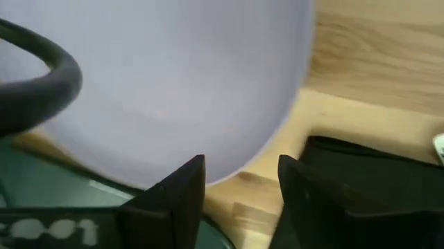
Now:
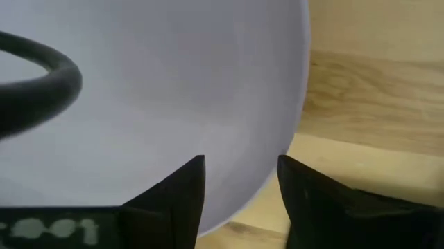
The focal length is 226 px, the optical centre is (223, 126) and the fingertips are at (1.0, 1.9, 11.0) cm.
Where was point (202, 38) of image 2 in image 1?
out of view
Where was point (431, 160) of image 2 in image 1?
[420, 117]
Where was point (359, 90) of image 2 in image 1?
[359, 51]
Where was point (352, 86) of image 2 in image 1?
[354, 46]
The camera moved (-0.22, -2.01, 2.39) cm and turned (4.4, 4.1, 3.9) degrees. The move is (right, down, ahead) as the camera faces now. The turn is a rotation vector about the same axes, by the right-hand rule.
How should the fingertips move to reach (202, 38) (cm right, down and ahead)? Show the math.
Same point in image 1: out of view, so can't triangulate
Depth by eye: about 11.0 cm
Right of the camera = (x - centre x) * depth / focal length = (202 - 223) * 11.0 / 226 = -1.0 cm
Down from the camera = (y - centre y) * depth / focal length = (38 - 126) * 11.0 / 226 = -4.3 cm
From the fingertips = (right, down, depth) - fingertips = (-1.0, -4.3, 11.0) - (1.0, 1.9, 11.0) = (-2.0, -6.2, 0.0) cm
Between the fingers? no
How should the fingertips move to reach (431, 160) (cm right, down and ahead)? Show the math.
Same point in image 1: (420, 117)
Lens distortion: small
Corrected for the turn = (420, 117) rotated by (-4.4, -4.1, -3.9) degrees = (392, 122)
Disparity in x = 392 - 431 = -39 px
Pixels from centre = 392 - 223 = 169 px
Depth = (focal length * move right - pixels from centre * move ahead) / disparity = (226 * (-0.22) - 169 * 2.39) / (-39) = (-49.72 - 403.91) / (-39) = -453.63 / (-39) = 11.6 cm
Right of the camera: about 10.9 cm
Down from the camera: about 1.8 cm
From the fingertips = (right, down, depth) - fingertips = (10.9, 1.8, 11.6) - (1.0, 1.9, 11.0) = (9.9, -0.1, 0.6) cm
Between the fingers? no
